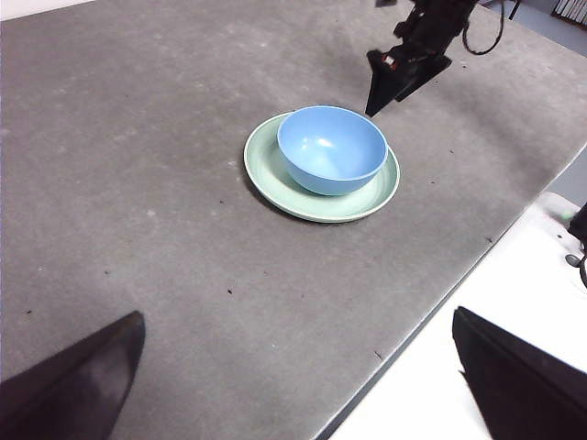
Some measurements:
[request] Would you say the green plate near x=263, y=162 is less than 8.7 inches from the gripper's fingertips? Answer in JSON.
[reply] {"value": false}
